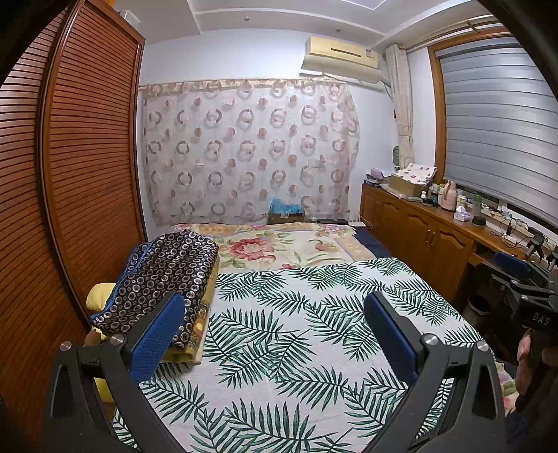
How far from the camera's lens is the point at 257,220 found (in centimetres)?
218.0

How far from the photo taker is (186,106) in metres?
1.69

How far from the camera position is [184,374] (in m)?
0.25

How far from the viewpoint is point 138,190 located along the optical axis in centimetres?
110.7

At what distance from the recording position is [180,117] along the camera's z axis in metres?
1.73

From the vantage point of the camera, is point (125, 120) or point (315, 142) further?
point (315, 142)

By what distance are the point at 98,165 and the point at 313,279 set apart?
3.222 feet

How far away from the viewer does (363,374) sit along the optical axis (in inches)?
9.82

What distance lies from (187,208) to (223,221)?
395mm

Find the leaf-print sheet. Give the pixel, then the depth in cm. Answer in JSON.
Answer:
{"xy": [296, 331], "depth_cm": 34.5}

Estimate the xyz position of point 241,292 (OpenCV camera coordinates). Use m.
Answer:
(-0.067, 0.124, 0.444)

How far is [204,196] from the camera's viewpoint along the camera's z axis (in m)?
2.04

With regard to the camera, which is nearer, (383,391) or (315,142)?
(383,391)

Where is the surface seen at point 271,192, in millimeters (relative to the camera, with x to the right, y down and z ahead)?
(-10, -409, 2103)

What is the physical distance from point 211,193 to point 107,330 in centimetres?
191.8

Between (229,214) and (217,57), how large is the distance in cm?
165.0

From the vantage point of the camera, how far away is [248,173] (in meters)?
2.02

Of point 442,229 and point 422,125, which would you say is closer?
point 442,229
